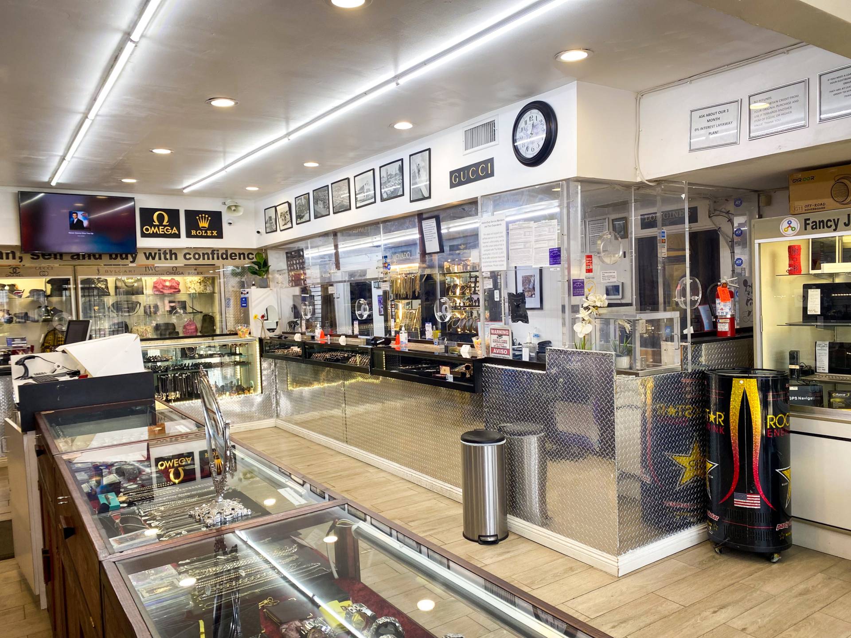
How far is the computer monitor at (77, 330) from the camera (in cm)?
689.5
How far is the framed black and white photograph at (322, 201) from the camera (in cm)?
724.6
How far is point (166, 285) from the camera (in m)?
8.531
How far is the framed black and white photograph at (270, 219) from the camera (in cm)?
846.9
